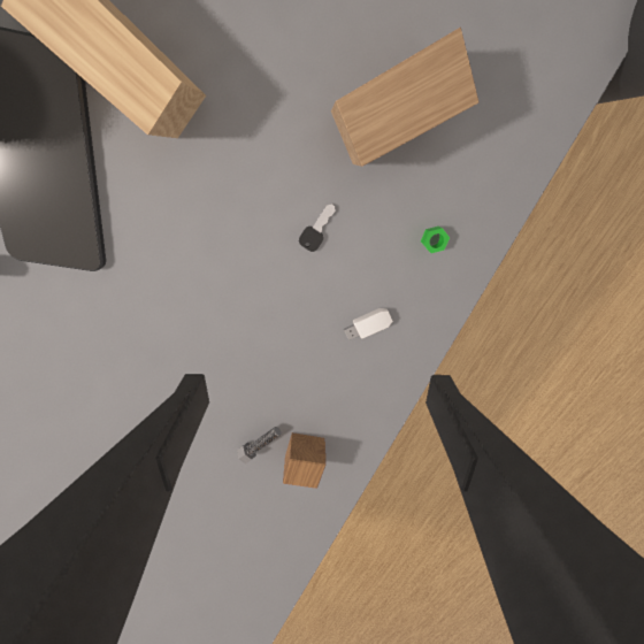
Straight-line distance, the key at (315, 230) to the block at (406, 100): 113 mm.
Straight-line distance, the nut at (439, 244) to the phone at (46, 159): 313 mm.
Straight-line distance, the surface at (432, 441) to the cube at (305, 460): 1509 mm.
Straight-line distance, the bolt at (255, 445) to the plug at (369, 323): 194 mm.
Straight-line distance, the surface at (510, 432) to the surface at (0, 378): 1902 mm.
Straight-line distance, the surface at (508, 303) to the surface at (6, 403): 1479 mm.
